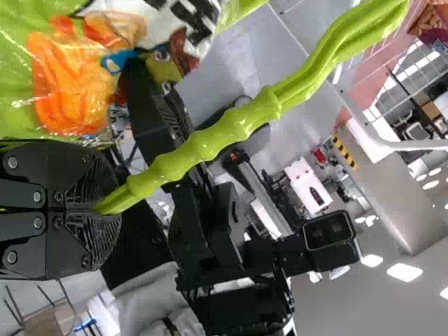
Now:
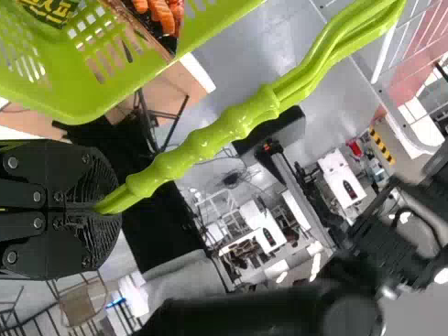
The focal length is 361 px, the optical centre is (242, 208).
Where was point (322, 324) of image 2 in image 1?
moved
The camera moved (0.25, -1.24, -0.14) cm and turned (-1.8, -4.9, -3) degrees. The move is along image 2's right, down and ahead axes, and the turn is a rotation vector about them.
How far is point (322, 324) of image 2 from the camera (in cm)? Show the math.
Match in image 1: it moved, so can't triangulate
Estimated depth ≈ 36.5 cm
